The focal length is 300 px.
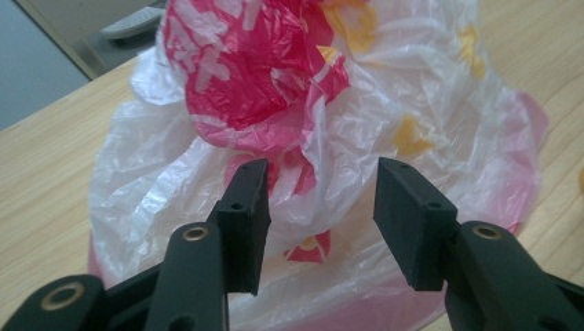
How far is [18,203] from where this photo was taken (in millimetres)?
229

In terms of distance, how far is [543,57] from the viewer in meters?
0.196

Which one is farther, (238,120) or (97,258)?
(97,258)

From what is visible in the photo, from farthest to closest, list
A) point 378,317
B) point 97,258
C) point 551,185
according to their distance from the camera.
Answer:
point 97,258 → point 551,185 → point 378,317

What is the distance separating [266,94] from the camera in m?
0.138

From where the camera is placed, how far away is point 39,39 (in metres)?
1.014

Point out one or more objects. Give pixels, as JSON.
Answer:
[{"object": "bag", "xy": [324, 117]}]

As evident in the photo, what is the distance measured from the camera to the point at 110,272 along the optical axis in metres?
0.163

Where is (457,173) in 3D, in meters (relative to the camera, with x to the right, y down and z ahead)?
(0.088, 0.004, 0.157)

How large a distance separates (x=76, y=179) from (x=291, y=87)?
19.7 centimetres

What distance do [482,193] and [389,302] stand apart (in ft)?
0.245

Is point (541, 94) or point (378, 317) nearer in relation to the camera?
point (378, 317)

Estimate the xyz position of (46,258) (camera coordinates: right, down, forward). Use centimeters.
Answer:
(-15.8, 6.0, 19.1)

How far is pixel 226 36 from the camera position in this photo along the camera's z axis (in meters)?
0.136

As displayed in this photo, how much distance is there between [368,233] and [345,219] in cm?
1.3

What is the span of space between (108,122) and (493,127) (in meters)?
0.296

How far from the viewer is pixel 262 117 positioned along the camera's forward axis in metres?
0.141

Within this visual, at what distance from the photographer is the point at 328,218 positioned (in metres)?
0.117
